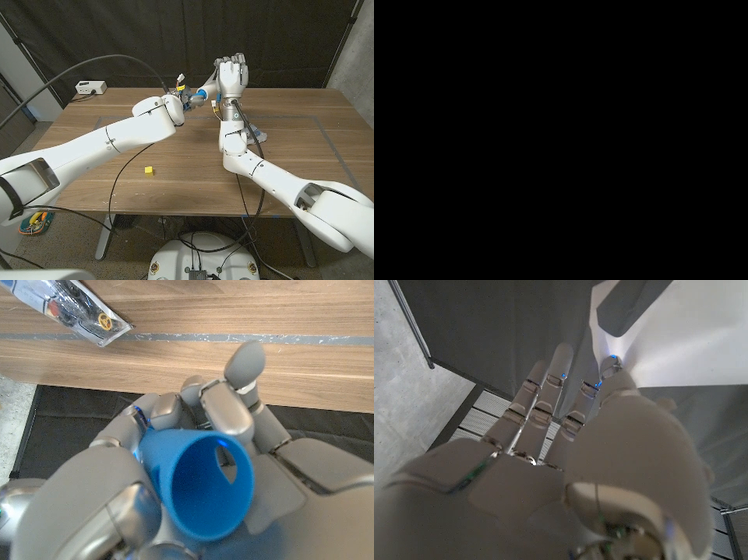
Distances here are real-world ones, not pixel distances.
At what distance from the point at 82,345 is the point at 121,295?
0.20m

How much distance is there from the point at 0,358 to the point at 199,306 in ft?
2.15

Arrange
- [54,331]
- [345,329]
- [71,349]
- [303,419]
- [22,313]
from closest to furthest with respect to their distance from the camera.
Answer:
[345,329] < [22,313] < [54,331] < [71,349] < [303,419]

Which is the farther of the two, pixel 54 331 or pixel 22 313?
pixel 54 331

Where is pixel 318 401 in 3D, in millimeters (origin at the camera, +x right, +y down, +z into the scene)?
(357, -46, 459)

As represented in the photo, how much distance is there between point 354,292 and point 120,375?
50.8cm

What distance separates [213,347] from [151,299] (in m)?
0.13

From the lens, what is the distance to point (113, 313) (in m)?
0.29

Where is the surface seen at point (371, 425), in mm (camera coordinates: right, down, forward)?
(513, 15, 463)

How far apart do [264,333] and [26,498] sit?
33.9 centimetres

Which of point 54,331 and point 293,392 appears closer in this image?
point 54,331

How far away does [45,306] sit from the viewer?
258mm

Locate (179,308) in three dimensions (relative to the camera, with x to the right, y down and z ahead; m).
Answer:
(-0.011, -0.161, 0.276)

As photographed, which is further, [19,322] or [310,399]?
[310,399]

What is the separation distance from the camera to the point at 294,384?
1.328 feet

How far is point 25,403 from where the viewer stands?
2.448 feet

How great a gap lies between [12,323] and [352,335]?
64.4 cm

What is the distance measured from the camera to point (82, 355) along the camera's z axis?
17.94 inches

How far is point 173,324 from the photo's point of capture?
12.10 inches

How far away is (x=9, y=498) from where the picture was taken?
0.10 m

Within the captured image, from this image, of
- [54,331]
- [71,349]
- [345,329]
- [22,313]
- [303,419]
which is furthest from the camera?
[303,419]

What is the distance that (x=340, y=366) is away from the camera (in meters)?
0.33

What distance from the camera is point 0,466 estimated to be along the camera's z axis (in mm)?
687
